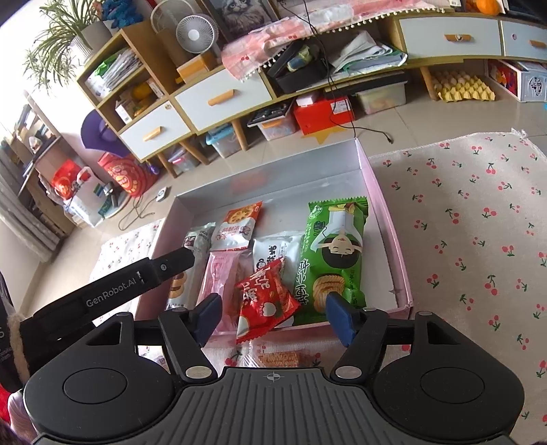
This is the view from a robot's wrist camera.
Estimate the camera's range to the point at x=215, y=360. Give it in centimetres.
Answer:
21.3 centimetres
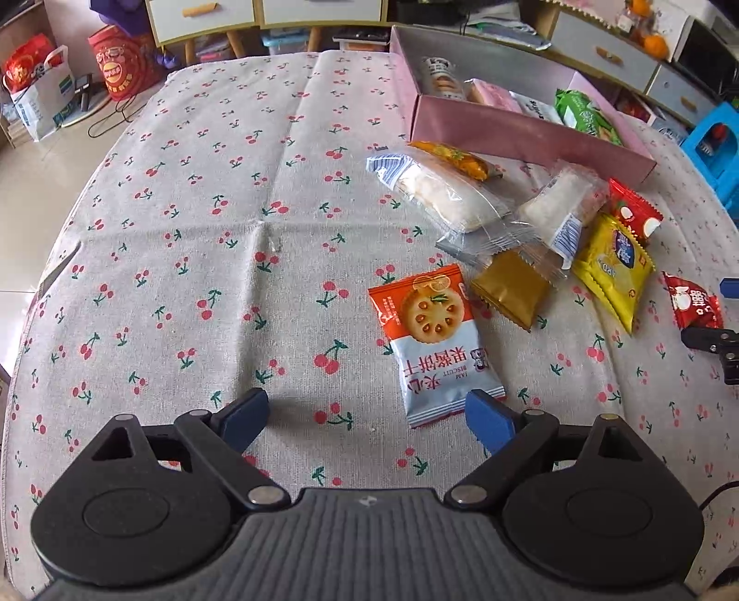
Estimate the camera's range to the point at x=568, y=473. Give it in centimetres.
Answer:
6.0 centimetres
